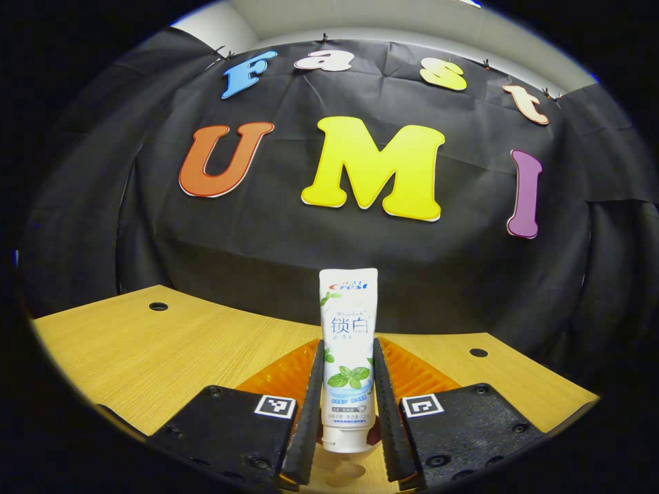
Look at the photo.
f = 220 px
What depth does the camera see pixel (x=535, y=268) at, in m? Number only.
0.439

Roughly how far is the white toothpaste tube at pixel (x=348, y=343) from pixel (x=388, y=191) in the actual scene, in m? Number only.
0.478

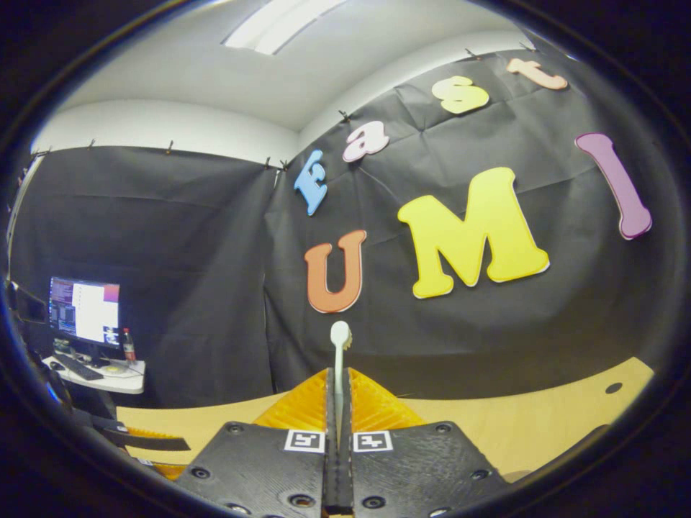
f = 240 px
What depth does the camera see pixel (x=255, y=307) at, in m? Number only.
1.232

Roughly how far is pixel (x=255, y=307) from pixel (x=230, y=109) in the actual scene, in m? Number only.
2.176

